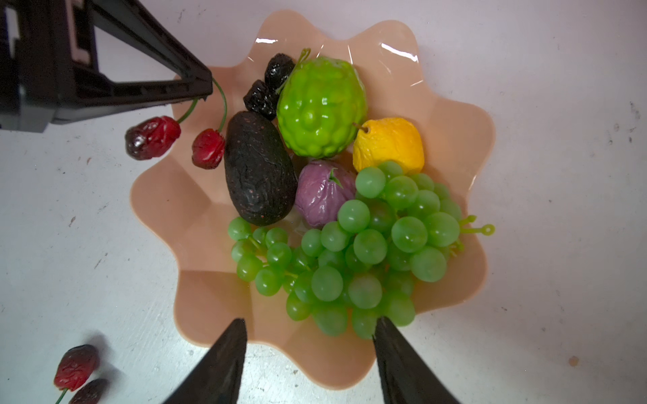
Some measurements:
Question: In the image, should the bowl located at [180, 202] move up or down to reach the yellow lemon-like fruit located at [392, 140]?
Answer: Up

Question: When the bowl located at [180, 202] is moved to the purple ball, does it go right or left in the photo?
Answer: Right

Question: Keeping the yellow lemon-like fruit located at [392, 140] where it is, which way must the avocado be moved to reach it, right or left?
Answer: Right

